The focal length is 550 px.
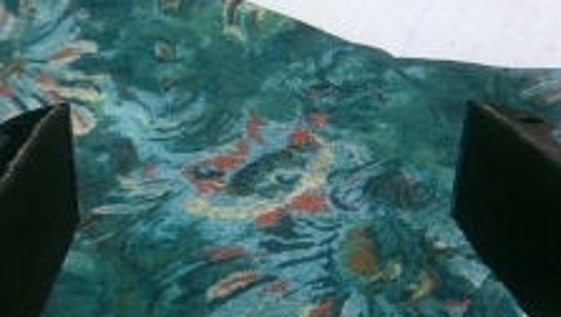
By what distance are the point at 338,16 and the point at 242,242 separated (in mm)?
150

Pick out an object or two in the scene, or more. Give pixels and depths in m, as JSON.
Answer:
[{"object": "printed fabric", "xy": [245, 179], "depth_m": 0.199}]

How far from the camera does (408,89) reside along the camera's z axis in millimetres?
225

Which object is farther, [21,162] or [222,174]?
[222,174]

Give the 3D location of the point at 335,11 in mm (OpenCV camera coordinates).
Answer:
(28, -76, 286)

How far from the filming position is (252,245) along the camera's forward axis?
7.03 inches

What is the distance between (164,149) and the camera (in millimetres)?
212

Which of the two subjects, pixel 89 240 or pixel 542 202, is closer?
pixel 542 202

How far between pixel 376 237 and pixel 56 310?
0.10 m

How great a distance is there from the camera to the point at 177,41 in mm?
242

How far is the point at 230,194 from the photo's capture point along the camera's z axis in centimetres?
19.4

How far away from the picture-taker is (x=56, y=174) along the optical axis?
0.09 meters

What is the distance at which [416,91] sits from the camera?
225 mm

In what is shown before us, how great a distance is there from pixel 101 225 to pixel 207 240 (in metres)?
0.04

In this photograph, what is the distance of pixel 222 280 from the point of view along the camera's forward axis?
171mm

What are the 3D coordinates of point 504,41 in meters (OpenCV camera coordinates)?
(0.106, -0.056, 0.275)

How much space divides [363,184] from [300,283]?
0.04 metres

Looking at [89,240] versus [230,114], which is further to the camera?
[230,114]
